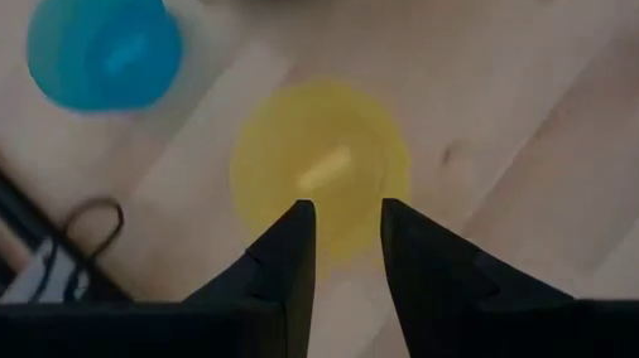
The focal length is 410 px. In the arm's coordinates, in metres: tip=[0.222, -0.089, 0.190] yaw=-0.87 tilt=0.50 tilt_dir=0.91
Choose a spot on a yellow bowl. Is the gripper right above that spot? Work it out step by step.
Yellow bowl: pixel (321, 168)
Where the gripper would land: (358, 209)
Offset right in the picture ≈ -0.027 m
Offset up in the picture ≈ 0.031 m
Picture right, in the arm's axes = (cos(yaw), sin(yaw)) = (cos(-0.87), sin(-0.87)) = (0.645, -0.764)
Picture up, in the arm's axes = (-sin(yaw), cos(yaw)) = (0.764, 0.645)
Move = offset right · picture right + offset up · picture up = -0.027 · (0.645, -0.764) + 0.031 · (0.764, 0.645) = (0.006, 0.041) m
Goal = tip + move = (0.222, -0.089) + (0.006, 0.041) = (0.228, -0.048) m
Distance to move = √(0.006² + 0.041²) = 0.041 m
Lined up (within 0.02 m)? 0.041 ≥ 0.02, so no
